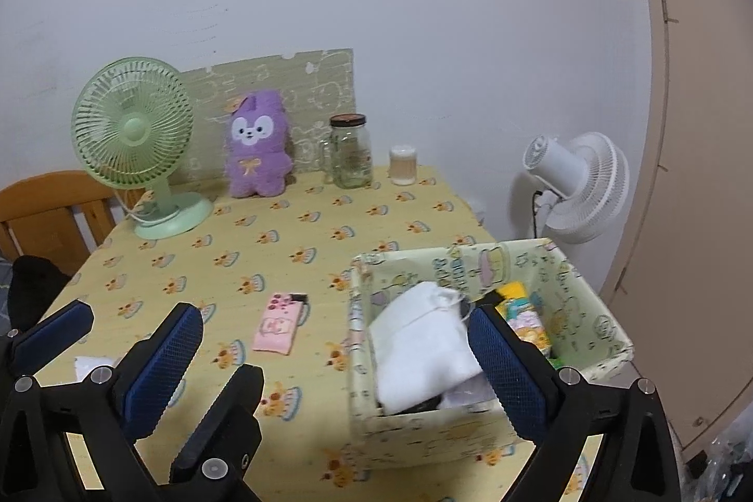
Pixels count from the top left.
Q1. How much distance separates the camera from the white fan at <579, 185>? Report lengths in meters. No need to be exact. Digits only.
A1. 0.59

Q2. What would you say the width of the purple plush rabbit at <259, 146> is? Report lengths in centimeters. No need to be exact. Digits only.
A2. 12

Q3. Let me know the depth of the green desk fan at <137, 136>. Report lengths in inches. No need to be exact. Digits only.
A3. 16

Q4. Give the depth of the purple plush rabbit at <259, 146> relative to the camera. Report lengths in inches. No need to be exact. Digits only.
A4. 24

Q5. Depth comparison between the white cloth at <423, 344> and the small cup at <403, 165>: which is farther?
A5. small cup

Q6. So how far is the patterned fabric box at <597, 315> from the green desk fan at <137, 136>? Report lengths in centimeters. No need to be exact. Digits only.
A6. 59

